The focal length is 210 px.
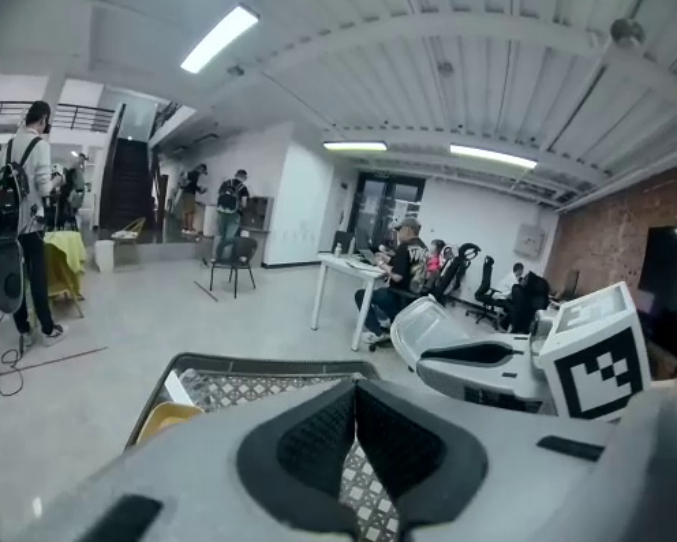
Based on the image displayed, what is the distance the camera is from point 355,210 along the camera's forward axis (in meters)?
5.064

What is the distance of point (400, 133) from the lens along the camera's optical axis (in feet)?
9.748

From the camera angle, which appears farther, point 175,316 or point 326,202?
point 326,202

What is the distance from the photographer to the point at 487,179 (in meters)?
3.339

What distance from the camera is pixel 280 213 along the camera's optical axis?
3691 mm

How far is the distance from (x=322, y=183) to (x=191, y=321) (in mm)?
3709

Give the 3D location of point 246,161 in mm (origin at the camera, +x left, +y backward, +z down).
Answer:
(1941, -3880, -2289)

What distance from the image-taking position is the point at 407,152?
358.1cm

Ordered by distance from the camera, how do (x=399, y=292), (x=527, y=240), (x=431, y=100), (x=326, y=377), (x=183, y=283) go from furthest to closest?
(x=527, y=240)
(x=183, y=283)
(x=431, y=100)
(x=399, y=292)
(x=326, y=377)

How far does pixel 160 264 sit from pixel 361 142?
3786 millimetres

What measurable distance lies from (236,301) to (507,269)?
490.1 cm

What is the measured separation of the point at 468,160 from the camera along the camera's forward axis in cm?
306.5

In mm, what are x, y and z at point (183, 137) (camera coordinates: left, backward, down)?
(4076, -4181, -3509)

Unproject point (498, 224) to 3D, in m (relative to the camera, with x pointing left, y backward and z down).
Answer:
(-3.359, -3.588, -1.016)

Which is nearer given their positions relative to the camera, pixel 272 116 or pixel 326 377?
pixel 326 377

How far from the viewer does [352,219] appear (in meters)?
5.113

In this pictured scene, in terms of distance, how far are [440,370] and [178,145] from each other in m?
7.430

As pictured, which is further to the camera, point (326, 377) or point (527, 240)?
point (527, 240)

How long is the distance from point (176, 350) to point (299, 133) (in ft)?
12.615

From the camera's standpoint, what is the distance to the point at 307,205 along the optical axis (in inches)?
164.14

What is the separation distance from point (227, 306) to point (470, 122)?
3.818 metres

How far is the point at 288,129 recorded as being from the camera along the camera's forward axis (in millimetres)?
3318

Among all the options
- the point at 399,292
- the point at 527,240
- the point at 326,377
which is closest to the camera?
the point at 326,377
